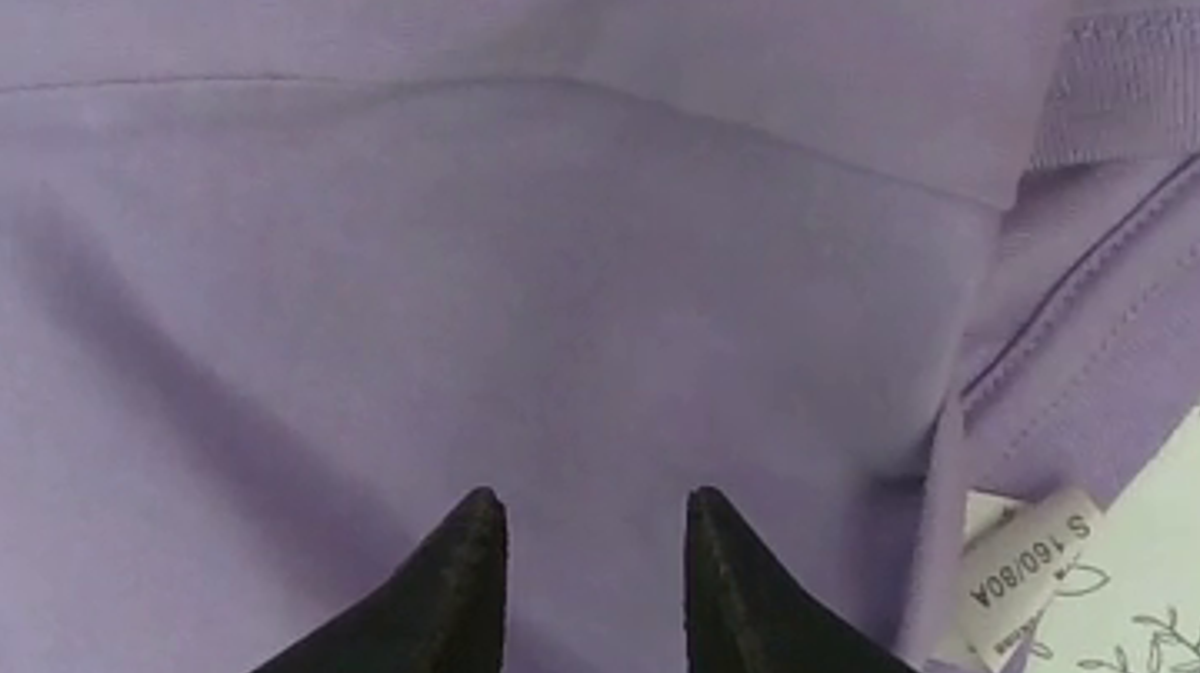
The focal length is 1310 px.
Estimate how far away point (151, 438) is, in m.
0.187
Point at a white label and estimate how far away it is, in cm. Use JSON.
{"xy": [1021, 554], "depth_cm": 17.9}
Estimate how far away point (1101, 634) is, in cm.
18.9
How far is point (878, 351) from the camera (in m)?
0.164
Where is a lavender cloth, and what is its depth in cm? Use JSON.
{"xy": [221, 51], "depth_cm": 16.7}
